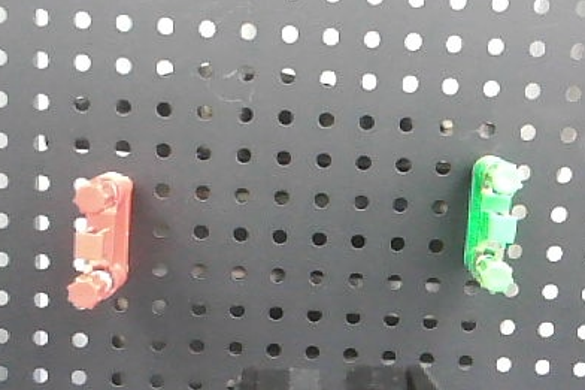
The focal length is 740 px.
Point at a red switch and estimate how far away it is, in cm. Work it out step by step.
Location: (103, 196)
Endpoints: (97, 303), (104, 173)
Span in the image = √((104 - 97)² + (303 - 173)²) = 130 px
Real span ≈ 4.9 cm
Distance = focal length × real span / span in the image = 740 × 4.9 / 130 = 27.9 cm
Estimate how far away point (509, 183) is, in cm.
27.4
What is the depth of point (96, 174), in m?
0.304
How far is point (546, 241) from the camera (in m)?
0.308
